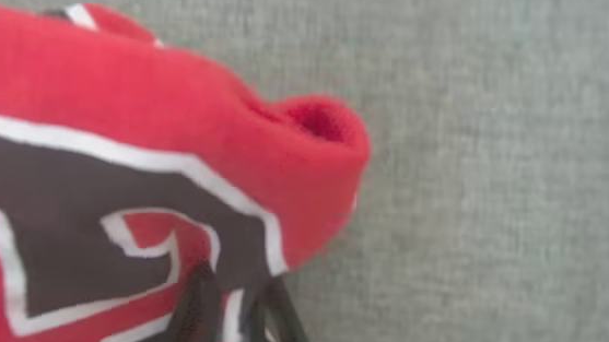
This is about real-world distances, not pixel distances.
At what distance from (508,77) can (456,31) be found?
13 millimetres

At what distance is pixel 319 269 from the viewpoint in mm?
101

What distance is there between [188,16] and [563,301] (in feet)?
0.291

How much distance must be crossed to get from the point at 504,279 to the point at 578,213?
0.058 ft

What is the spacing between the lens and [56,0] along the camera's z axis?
111 mm

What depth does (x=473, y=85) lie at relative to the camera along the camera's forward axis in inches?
4.20

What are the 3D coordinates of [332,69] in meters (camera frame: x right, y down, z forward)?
(0.005, -0.019, 0.108)

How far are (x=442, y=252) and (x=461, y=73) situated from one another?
1.31 inches

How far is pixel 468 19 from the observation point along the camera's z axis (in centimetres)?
10.9

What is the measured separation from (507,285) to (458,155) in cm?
2.6

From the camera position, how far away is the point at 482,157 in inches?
4.11

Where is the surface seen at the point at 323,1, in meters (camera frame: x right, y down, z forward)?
(0.003, -0.032, 0.110)

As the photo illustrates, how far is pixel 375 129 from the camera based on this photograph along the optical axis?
0.347 feet

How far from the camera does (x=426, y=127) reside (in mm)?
106

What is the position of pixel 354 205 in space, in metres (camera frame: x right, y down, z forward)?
(0.009, 0.007, 0.103)

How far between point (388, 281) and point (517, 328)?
0.025 metres

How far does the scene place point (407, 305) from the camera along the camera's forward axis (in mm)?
101

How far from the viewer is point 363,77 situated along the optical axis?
107 millimetres
